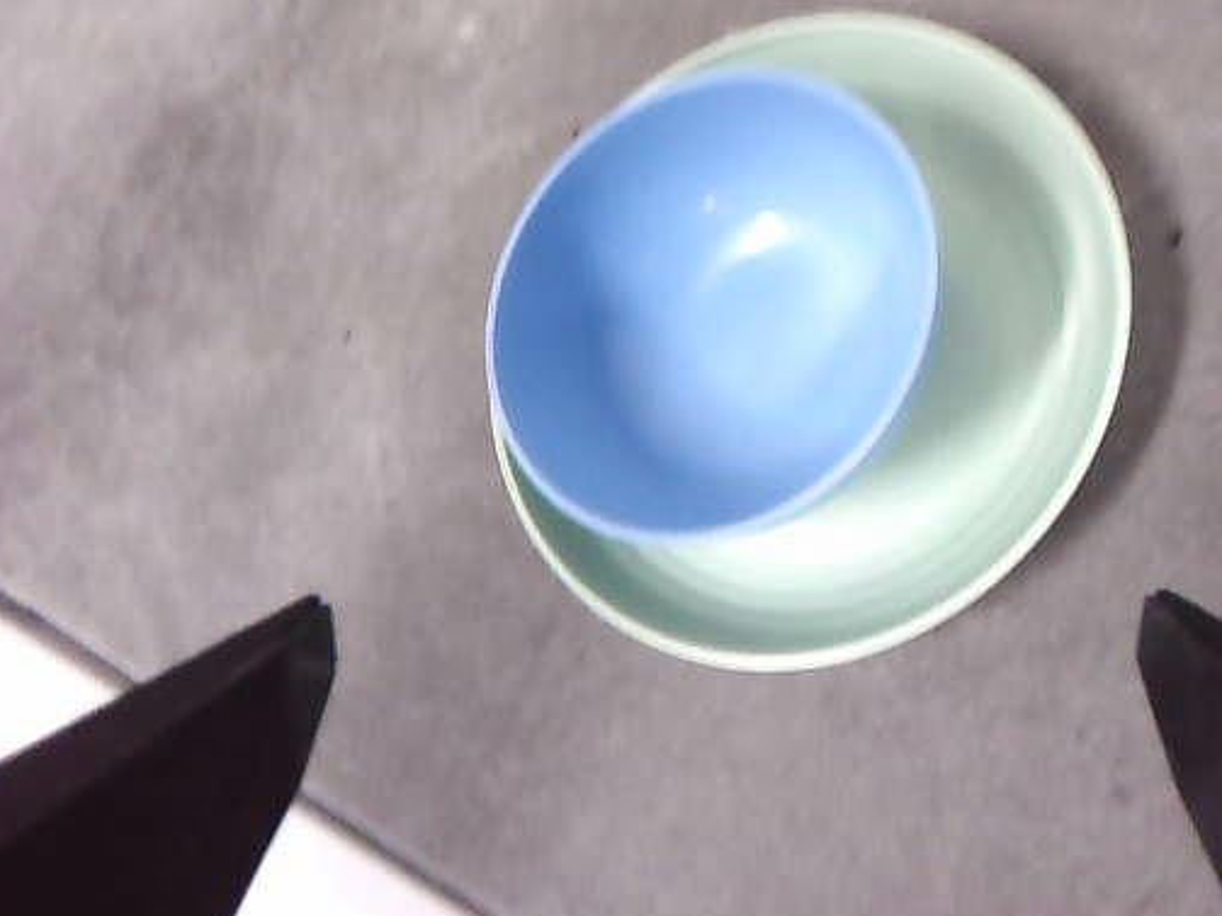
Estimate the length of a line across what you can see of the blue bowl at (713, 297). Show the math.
Physical size ≈ 13.1 cm
Edge pixels: (711, 71), (711, 533)
Size in pixels = 533 - 71 = 462 px
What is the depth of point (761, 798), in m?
0.310
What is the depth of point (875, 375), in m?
0.319
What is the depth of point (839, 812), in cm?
29.9
